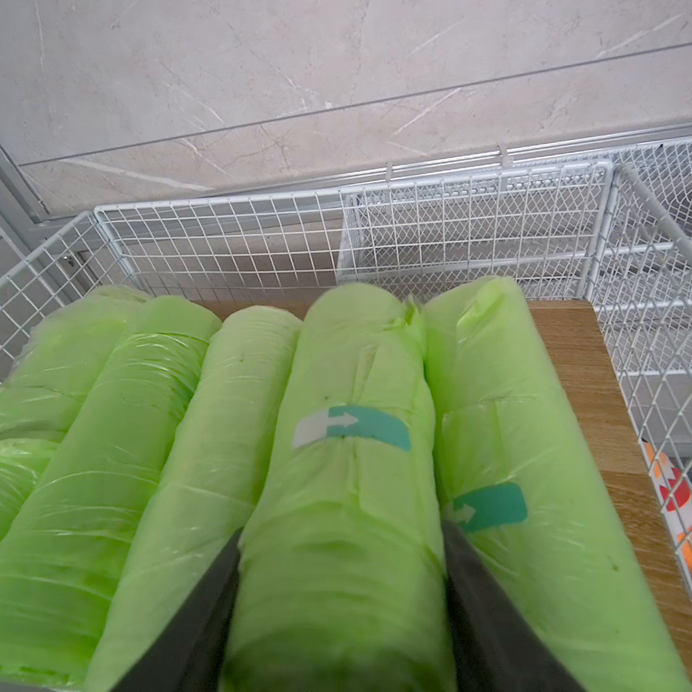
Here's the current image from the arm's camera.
Compared with the right side of the image, does the left side show more or less of the lime green roll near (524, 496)? Less
If the lime green roll were pushed to the left in the image, would it end up nearer the photo's centre? Yes
